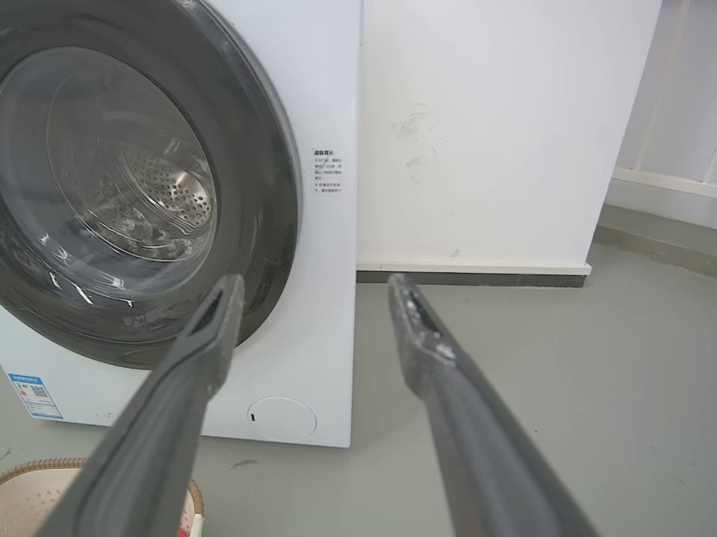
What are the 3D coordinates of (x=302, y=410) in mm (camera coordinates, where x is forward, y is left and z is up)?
(584, 90, -229)

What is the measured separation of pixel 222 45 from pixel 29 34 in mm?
214

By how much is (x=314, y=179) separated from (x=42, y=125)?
35.6 centimetres

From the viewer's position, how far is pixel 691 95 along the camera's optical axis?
1217 millimetres

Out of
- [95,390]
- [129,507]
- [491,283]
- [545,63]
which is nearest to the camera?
[129,507]

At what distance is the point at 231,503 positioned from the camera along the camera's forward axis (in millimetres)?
560

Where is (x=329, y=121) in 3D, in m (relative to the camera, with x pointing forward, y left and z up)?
(0.373, 0.030, 0.151)

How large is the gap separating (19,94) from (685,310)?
4.880 feet

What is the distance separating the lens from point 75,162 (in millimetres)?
439

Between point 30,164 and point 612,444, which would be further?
point 612,444

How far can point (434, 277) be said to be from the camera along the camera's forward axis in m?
1.158

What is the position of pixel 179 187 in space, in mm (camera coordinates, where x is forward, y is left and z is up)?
(453, 235, 107)

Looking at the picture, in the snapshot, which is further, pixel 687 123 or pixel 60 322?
pixel 687 123

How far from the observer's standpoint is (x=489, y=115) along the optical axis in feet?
3.098

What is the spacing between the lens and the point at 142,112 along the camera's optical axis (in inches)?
15.68

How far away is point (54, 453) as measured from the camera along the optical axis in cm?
59.4

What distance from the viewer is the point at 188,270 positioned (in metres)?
0.450

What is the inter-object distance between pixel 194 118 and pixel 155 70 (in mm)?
55

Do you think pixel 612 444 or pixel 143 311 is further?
pixel 612 444

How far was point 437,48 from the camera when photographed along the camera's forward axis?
2.871ft

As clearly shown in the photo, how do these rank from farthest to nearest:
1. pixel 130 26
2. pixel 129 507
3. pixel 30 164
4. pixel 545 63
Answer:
pixel 545 63 → pixel 30 164 → pixel 130 26 → pixel 129 507

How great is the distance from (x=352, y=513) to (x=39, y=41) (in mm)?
730

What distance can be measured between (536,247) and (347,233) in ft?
2.785
